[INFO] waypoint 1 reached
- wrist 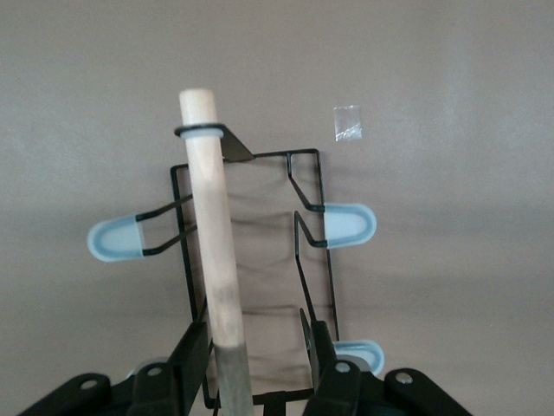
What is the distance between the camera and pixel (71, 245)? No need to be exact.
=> I'd say 312 millimeters.
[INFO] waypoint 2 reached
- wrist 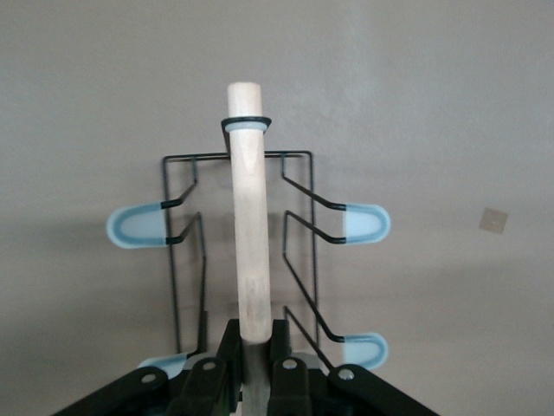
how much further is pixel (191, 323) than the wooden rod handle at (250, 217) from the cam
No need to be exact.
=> by 198 millimeters
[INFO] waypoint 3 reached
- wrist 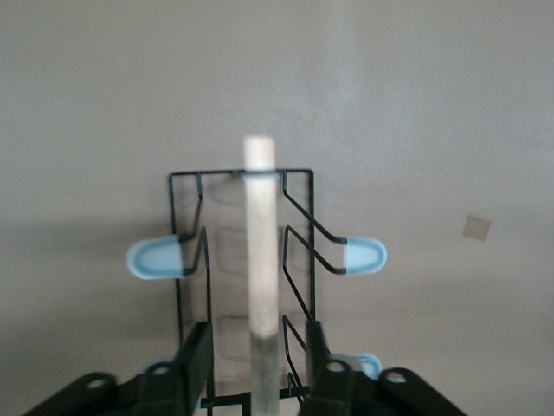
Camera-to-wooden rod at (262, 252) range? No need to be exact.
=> Its depth is about 146 millimeters.
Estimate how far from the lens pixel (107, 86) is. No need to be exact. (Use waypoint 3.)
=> Roughly 292 millimeters from the viewpoint.
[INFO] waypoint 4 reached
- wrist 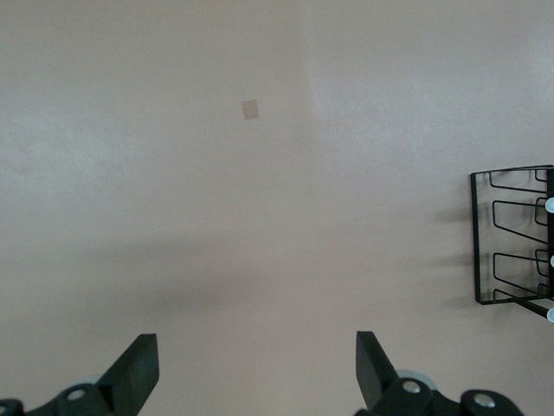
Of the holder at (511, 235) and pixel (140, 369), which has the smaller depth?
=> The nearer one is pixel (140, 369).
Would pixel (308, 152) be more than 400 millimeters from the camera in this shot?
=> Yes.
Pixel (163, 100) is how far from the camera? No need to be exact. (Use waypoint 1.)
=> Roughly 299 millimeters.
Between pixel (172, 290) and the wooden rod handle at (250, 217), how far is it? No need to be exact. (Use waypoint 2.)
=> 224 millimeters or so.
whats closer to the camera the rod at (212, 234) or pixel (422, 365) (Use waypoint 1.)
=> The rod at (212, 234) is closer to the camera.
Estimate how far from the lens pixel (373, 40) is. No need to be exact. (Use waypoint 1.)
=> I'd say 293 millimeters.
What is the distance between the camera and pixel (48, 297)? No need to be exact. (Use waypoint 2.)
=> I'd say 310 millimeters.
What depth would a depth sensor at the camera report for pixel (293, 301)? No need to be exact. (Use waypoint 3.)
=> I'd say 335 millimeters.
